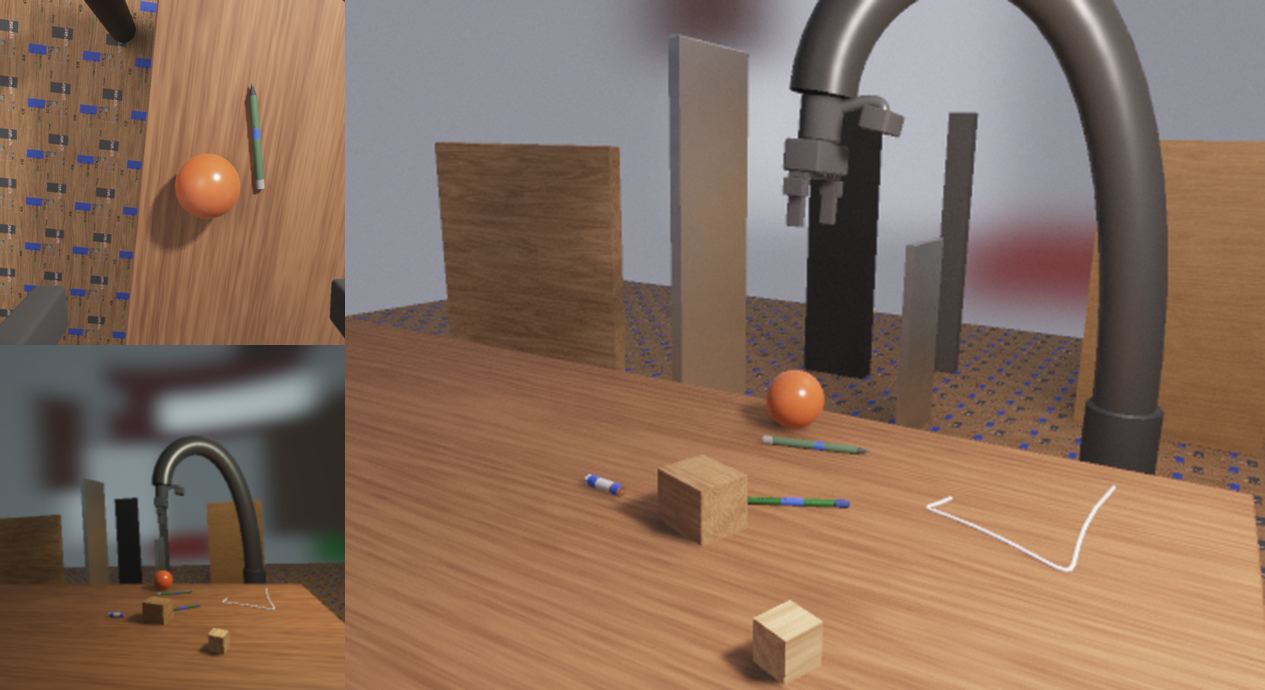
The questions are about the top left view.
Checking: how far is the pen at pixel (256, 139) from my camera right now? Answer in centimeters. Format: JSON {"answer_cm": 32}
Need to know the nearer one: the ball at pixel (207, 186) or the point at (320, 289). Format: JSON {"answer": "ball at pixel (207, 186)"}
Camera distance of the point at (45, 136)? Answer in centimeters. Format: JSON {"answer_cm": 108}
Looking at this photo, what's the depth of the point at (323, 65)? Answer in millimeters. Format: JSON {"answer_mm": 313}
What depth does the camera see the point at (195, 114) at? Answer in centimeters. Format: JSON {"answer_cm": 32}
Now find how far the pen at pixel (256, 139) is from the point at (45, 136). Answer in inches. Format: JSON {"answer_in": 37}
